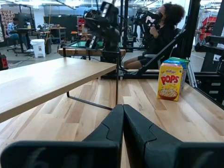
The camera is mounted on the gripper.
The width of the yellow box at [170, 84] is seven centimetres.
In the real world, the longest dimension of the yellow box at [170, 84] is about thirteen centimetres.
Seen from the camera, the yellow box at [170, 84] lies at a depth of fifty-three centimetres.
